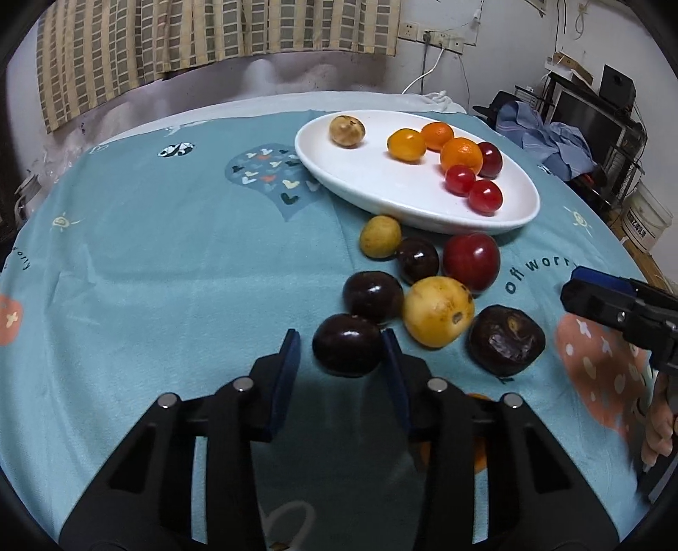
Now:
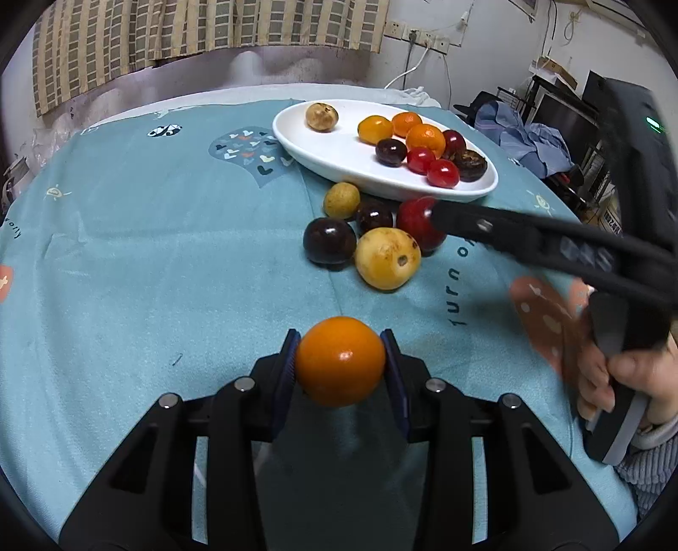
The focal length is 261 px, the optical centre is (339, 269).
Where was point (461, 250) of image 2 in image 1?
[508, 286]
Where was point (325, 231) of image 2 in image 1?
[369, 286]
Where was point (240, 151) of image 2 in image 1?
[260, 173]
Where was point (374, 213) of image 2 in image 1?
[419, 254]
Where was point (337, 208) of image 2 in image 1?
[376, 247]
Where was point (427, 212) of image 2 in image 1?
[478, 251]
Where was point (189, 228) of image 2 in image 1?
[208, 272]
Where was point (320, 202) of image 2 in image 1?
[355, 237]
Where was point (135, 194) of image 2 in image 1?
[145, 227]
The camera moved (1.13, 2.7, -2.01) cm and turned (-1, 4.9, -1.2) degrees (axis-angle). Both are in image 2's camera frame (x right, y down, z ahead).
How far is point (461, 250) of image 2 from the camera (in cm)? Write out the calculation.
Same point in image 1: (508, 286)
Lens distortion: too large to triangulate
Estimated depth ≈ 18.8 cm
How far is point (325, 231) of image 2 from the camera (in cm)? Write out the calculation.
Same point in image 1: (369, 286)
Lens distortion: small
Without the rotation = (369, 286) rotated by (1, -4.9, 1.2) degrees = (346, 282)
Shift in y = 282 - 231 = 51 px
Pixels from centre = 282 - 269 = 13 px
Depth = (focal length * move down - pixels from centre * move ahead) / shift = (261 * 2.7 - 13 * (-2.01)) / 51 = (704.7 - (-26.13)) / 51 = 730.83 / 51 = 14.3 cm
